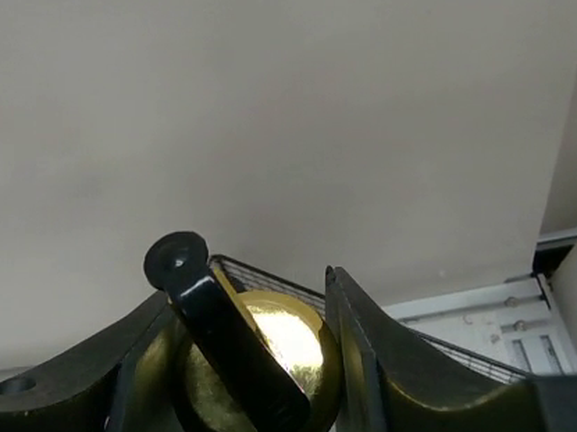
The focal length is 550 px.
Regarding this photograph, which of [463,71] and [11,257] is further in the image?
[11,257]

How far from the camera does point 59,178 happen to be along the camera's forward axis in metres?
0.454

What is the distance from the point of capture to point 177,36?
36.4 cm

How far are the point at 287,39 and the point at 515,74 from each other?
0.177 meters

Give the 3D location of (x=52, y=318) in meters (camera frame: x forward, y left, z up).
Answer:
(0.619, 0.268, -0.117)

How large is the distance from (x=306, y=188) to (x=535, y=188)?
219 mm

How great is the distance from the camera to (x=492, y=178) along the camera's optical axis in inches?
19.77

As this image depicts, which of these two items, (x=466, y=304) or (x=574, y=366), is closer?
(x=574, y=366)

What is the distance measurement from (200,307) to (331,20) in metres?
0.308

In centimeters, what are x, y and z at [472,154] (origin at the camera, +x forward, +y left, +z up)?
(47.7, -15.9, 5.3)

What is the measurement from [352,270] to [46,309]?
339 millimetres

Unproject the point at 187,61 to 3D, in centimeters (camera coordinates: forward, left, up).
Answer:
(38.0, 7.1, 10.7)

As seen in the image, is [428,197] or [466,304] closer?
[428,197]

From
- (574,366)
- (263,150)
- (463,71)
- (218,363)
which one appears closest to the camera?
(218,363)

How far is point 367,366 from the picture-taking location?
3.25 inches

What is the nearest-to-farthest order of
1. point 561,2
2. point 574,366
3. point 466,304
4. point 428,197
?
point 561,2, point 428,197, point 574,366, point 466,304

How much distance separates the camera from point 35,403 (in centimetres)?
6.1

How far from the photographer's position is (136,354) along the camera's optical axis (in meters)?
0.088

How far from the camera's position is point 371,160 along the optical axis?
470mm

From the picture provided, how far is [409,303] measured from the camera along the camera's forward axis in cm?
64.8

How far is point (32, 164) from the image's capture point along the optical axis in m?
0.440

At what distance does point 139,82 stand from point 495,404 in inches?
15.20

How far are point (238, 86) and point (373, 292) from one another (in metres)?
0.326
